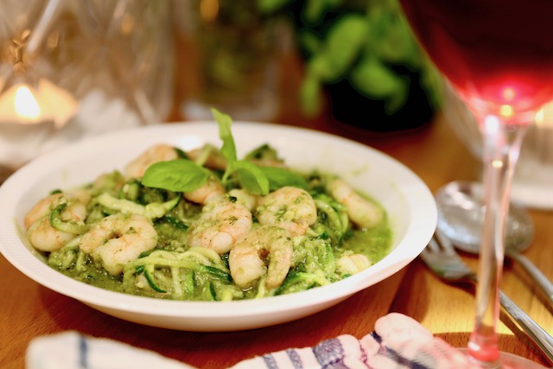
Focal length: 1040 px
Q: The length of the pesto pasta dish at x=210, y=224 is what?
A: Around 19.6 cm
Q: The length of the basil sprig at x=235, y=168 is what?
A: Around 8.8 cm
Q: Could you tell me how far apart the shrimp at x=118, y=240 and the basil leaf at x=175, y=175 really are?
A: Around 5.8 cm
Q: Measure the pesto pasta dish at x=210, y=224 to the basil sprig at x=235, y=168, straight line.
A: Around 4.6 cm
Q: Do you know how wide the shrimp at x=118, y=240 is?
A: Around 3.9 cm
